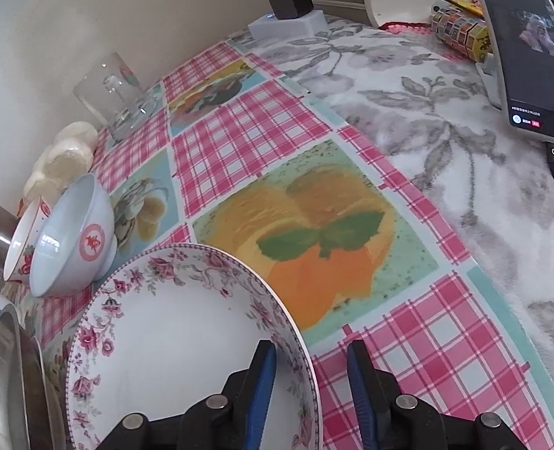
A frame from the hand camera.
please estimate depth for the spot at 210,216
19.2 cm
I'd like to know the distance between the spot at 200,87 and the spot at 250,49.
9.6 cm
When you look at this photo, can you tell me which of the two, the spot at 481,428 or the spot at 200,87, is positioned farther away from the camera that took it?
the spot at 200,87
